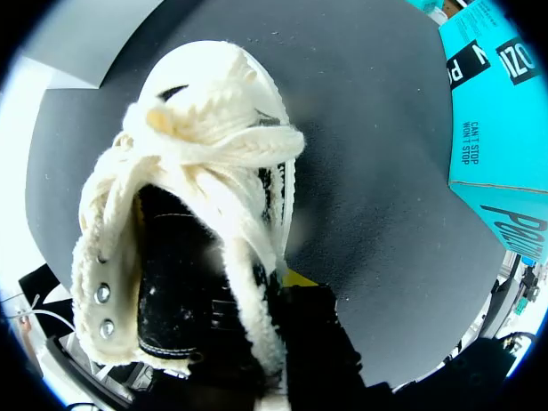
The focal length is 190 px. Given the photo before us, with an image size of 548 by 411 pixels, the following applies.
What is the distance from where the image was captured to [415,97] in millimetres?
117

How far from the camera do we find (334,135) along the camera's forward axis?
0.123m

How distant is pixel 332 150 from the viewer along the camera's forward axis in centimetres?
12.4

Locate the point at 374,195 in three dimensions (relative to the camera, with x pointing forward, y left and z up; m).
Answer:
(0.129, -0.076, 0.008)

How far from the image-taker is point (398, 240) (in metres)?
0.134

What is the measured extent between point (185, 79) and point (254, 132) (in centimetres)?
6.4

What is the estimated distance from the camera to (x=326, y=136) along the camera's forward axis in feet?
0.404

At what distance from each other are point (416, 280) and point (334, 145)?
0.530 feet

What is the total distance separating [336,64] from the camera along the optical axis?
0.376ft

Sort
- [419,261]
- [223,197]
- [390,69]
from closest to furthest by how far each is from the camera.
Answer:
[223,197] → [390,69] → [419,261]

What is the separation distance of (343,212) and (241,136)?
9.6cm

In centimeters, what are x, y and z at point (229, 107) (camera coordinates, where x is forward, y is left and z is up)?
(6.7, 1.8, 3.9)

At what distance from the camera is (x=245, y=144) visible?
2.62 inches

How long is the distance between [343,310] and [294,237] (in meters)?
0.089

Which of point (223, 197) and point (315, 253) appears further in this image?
point (315, 253)

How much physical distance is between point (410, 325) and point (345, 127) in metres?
0.242

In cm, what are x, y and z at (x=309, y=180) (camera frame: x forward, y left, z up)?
(12.7, -2.4, 1.7)

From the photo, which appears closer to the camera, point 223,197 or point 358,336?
point 223,197

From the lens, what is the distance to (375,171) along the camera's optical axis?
126 millimetres

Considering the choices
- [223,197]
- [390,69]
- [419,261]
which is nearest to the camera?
[223,197]

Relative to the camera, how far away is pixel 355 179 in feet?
0.417

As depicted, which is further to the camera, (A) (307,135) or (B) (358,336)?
(B) (358,336)

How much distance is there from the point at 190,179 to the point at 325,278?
0.123m
